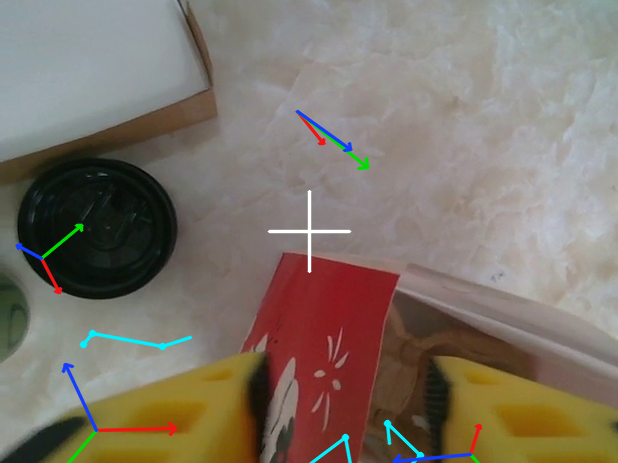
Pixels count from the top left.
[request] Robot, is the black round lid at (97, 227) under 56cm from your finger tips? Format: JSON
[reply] {"result": true}
